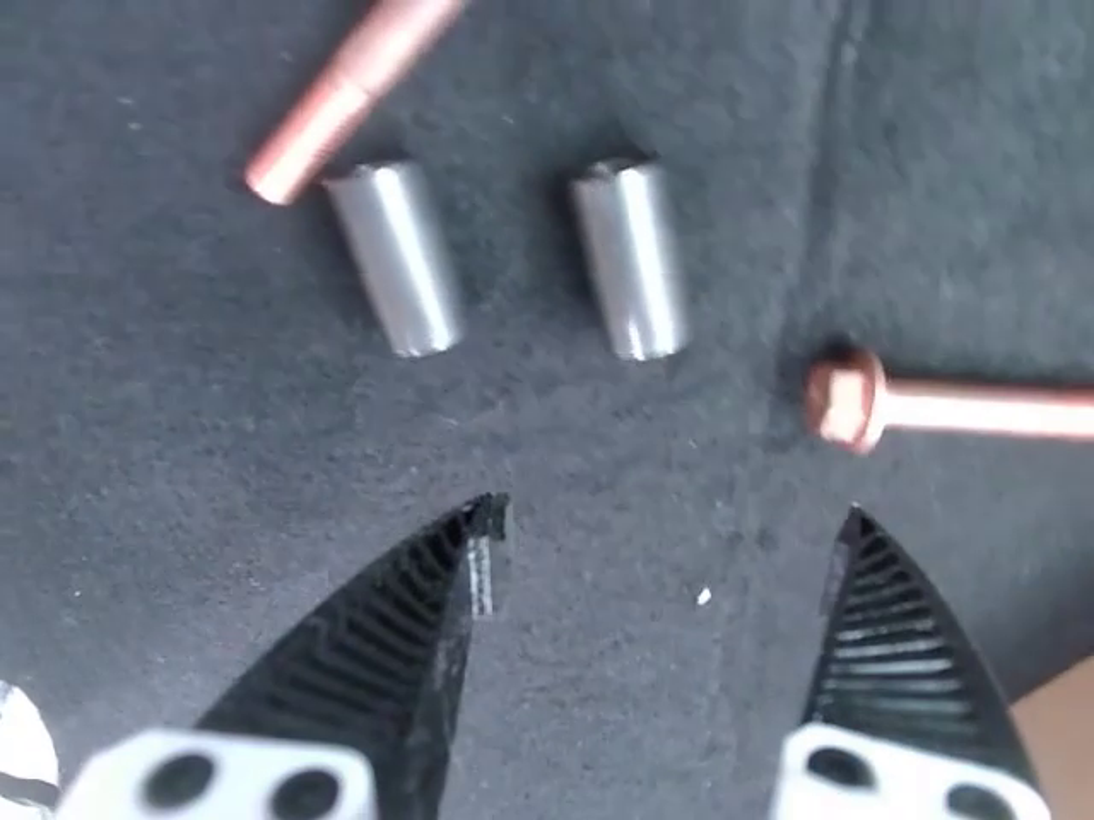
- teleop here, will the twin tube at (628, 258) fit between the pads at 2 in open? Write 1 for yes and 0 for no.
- 1
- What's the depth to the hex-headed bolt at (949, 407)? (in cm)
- Approximately 18.1 cm.
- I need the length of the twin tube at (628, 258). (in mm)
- 42 mm or so.
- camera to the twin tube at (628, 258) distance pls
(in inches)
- I'd estimate 6.1 in.
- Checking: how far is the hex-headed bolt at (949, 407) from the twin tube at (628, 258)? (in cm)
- Estimated: 8.7 cm.
